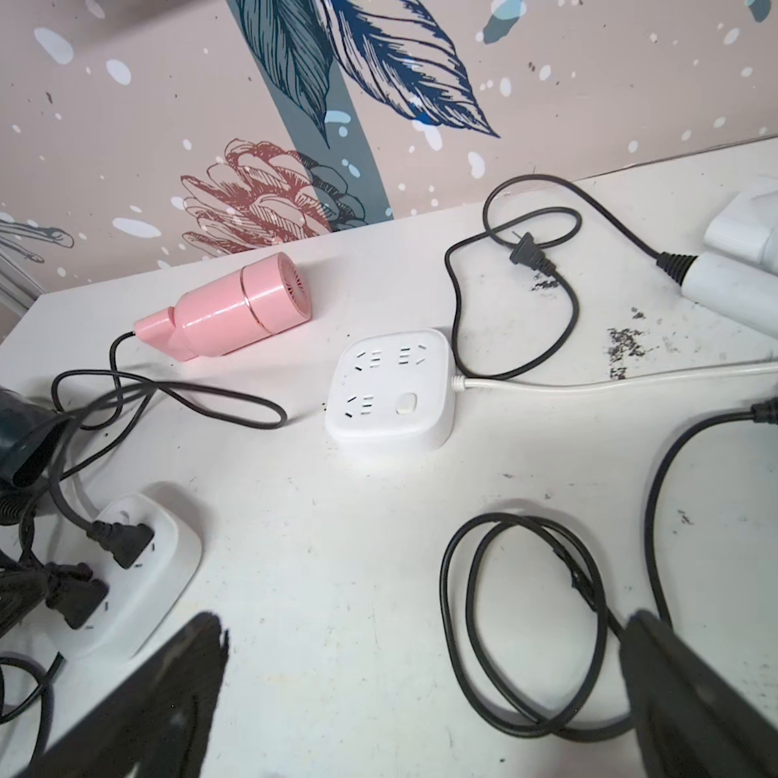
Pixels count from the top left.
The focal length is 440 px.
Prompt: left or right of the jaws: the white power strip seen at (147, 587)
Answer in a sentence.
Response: Aligning the TCP with the white power strip seen at (147, 587) requires a shift to the left.

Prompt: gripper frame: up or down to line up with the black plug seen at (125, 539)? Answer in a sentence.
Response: For pointing at the black plug seen at (125, 539), the required vertical shift in gripper coordinates is down.

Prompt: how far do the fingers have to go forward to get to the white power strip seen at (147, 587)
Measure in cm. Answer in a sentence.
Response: To be level with the white power strip seen at (147, 587), the gripper must still advance 15 cm.

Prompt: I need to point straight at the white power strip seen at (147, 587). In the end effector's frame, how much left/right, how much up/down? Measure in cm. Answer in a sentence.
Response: To center the white power strip seen at (147, 587) on the tool axis, the gripper moves 19 cm to the left and 16 cm down.

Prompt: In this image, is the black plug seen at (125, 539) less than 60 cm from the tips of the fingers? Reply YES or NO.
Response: YES

